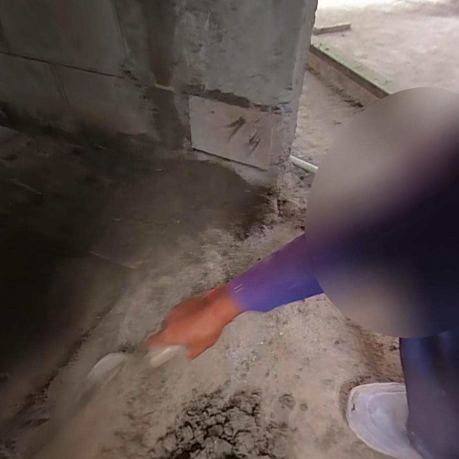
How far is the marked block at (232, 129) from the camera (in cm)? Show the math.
Endpoints: (189, 122), (272, 139)
Real size ≈ 22.2 cm
Size in pixels = √((272 - 189)² + (139 - 122)²) = 85 px
Focal length ≈ 310 px
Depth = focal length × real size / size in pixels = 310 × 22.2 / 85 = 81.0 cm
